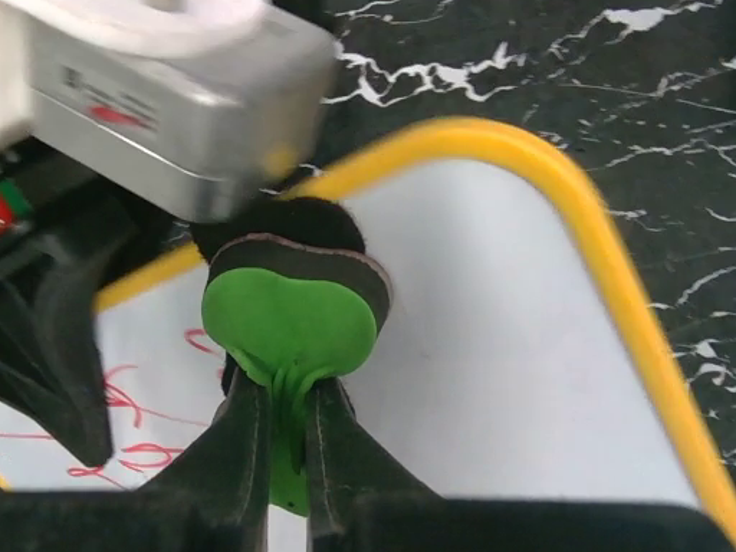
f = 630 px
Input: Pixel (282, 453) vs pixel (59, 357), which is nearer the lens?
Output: Of pixel (282, 453) and pixel (59, 357), the shallower in depth is pixel (282, 453).
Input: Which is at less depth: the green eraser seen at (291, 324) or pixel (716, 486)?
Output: Comparing the green eraser seen at (291, 324) and pixel (716, 486), the smaller distance from the camera belongs to the green eraser seen at (291, 324).
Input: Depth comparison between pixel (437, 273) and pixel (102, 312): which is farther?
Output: Out of pixel (437, 273) and pixel (102, 312), the one further from the camera is pixel (102, 312).
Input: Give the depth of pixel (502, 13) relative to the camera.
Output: Measured from the camera, pixel (502, 13) is 13.5 inches away.
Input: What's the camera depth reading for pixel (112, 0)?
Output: The scene depth at pixel (112, 0) is 3.5 inches.
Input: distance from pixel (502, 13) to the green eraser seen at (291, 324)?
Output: Between pixel (502, 13) and the green eraser seen at (291, 324), the distance is 11.2 inches.
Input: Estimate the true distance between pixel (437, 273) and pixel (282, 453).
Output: Pixel (282, 453) lies at a distance from pixel (437, 273) of about 1.8 inches.
